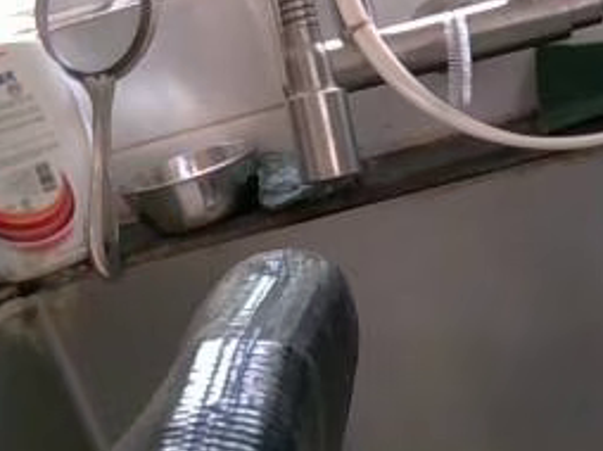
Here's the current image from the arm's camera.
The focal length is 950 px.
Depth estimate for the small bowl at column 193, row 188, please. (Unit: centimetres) 51.3
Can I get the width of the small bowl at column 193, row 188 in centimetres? 6.8
